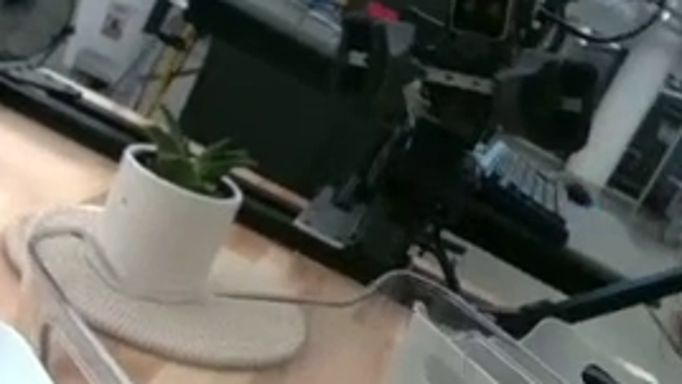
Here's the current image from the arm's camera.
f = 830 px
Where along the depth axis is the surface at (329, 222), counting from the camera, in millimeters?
713
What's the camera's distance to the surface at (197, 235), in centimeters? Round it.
49
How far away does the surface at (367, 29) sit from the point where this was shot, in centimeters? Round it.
62
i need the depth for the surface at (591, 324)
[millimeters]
610
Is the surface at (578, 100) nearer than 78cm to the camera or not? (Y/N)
Y
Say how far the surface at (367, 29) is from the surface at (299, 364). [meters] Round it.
0.27
